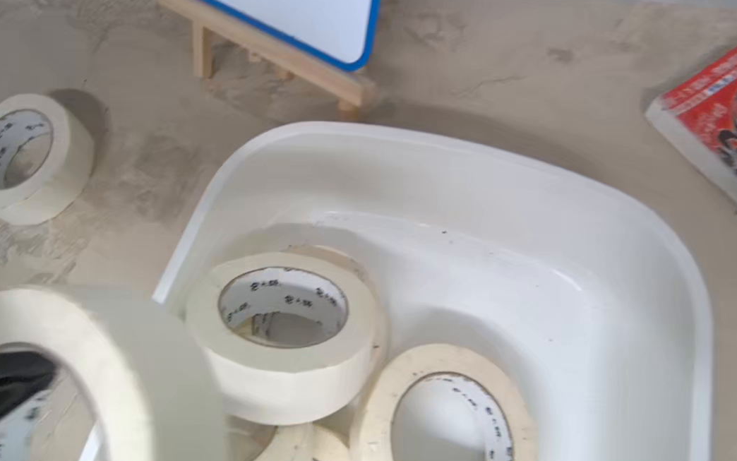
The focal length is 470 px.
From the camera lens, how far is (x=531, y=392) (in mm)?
356

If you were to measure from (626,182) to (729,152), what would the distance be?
74mm

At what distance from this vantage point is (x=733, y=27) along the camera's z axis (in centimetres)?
45.4

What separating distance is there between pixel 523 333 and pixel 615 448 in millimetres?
93

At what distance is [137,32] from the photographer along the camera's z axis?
1.762 ft

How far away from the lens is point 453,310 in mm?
383

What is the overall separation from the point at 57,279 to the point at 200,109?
205 millimetres

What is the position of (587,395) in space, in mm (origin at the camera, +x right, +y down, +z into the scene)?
(159, 113, 352)

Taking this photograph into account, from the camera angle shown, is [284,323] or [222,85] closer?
[284,323]

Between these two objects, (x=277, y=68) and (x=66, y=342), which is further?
(x=277, y=68)

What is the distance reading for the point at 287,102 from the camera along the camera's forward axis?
0.48 m

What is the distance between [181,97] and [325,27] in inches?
7.99

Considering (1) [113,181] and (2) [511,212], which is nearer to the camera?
(2) [511,212]

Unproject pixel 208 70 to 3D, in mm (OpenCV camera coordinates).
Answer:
(-167, -153, 491)

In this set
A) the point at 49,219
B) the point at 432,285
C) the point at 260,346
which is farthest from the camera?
the point at 49,219

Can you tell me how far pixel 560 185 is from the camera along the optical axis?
32.1cm

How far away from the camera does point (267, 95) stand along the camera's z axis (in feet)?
1.59

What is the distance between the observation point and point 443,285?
1.282 ft

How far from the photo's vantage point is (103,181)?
46.7cm

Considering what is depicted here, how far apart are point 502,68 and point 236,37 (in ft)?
0.81

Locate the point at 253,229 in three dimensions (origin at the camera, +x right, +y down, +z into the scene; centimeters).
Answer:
(-9.6, 0.0, 39.1)

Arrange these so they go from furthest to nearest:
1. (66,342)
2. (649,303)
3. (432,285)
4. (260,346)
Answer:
(432,285) > (649,303) > (260,346) > (66,342)

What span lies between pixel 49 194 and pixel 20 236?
5.7 cm
